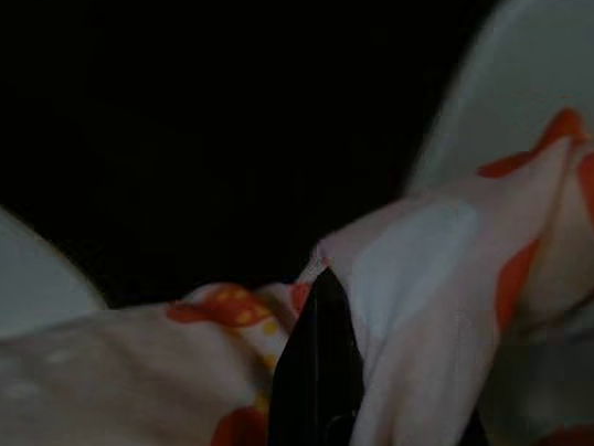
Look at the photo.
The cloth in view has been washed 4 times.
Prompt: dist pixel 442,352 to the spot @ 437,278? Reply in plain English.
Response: About 10 millimeters.

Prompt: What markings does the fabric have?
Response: Orange, yellow and white printed shapes

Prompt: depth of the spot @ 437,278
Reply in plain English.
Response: About 64 millimeters.

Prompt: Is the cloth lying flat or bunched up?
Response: The cloth is bunched up where the black gripper meets it.

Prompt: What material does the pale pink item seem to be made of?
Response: Fabric

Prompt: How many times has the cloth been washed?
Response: The cloth has been washed 4 times.

